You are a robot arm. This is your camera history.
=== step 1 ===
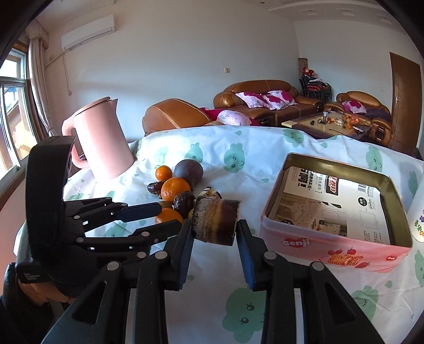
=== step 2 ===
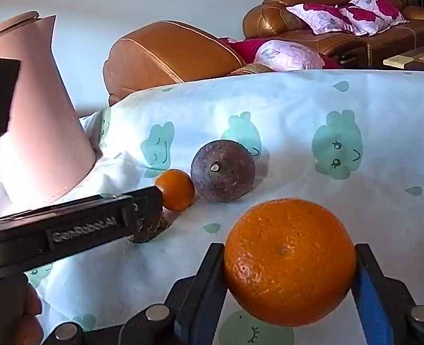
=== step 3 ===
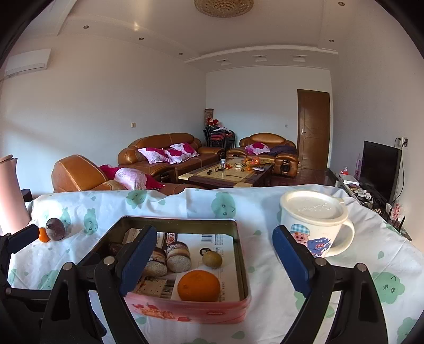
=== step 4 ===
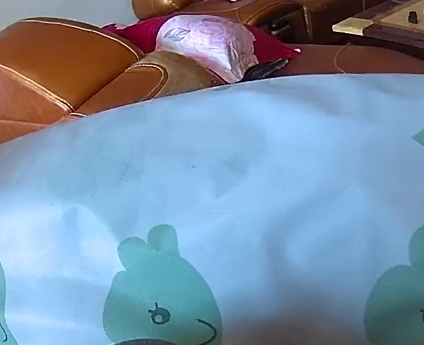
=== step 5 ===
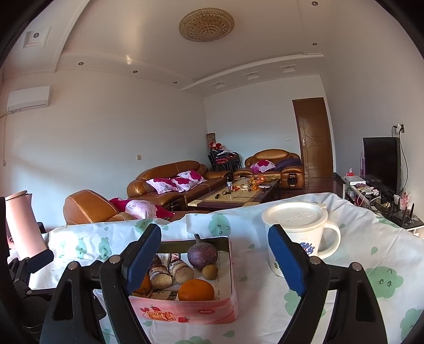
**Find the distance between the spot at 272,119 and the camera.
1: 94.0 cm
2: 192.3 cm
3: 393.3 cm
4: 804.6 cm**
3: 393.3 cm

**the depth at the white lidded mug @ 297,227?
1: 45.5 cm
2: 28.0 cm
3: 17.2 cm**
3: 17.2 cm

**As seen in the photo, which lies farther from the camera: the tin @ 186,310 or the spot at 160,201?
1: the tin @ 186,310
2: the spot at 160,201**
2: the spot at 160,201

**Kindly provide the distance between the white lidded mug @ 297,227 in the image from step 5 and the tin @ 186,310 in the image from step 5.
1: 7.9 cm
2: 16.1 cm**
2: 16.1 cm

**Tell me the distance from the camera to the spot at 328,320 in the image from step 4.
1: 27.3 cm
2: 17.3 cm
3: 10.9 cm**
3: 10.9 cm

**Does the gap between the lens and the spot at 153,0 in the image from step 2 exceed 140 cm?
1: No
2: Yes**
2: Yes

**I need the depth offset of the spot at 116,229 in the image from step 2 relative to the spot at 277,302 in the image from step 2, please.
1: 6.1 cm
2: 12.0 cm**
1: 6.1 cm

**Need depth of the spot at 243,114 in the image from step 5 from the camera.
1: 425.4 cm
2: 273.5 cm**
1: 425.4 cm

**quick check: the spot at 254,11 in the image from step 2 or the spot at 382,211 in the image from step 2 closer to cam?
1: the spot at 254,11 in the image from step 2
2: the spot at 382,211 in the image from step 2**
2: the spot at 382,211 in the image from step 2

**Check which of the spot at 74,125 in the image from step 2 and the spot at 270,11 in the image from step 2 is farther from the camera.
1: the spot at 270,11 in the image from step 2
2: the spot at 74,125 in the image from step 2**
1: the spot at 270,11 in the image from step 2

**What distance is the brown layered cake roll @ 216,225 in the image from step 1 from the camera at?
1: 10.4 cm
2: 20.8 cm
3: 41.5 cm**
1: 10.4 cm

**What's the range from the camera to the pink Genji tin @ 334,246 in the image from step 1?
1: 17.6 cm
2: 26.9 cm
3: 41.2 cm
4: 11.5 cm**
4: 11.5 cm

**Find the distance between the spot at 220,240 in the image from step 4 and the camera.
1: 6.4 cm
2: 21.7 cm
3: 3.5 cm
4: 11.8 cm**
4: 11.8 cm

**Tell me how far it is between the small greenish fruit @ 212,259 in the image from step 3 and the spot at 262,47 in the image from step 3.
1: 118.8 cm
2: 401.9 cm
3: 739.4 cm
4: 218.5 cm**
2: 401.9 cm

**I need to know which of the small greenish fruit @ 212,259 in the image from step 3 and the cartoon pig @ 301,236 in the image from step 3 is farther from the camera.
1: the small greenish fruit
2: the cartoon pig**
1: the small greenish fruit

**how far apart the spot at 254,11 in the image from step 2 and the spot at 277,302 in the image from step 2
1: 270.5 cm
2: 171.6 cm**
1: 270.5 cm

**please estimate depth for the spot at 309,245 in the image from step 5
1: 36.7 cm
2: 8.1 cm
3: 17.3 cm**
3: 17.3 cm

